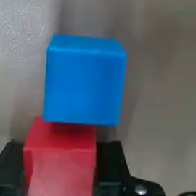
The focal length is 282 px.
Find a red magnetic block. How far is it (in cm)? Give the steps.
Pixel: (61, 174)
Endpoints: (24, 163), (95, 164)
Span in the image = √((95 - 24)² + (164 - 163)²) = 71 px
True span ≈ 3.2 cm
Depth = focal length × true span / span in the image = 282 × 3.2 / 71 = 12.7 cm
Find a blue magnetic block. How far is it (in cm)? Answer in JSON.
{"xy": [83, 82], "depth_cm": 12.6}
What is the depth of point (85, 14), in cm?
15.1
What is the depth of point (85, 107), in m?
0.128
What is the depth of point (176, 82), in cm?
16.2
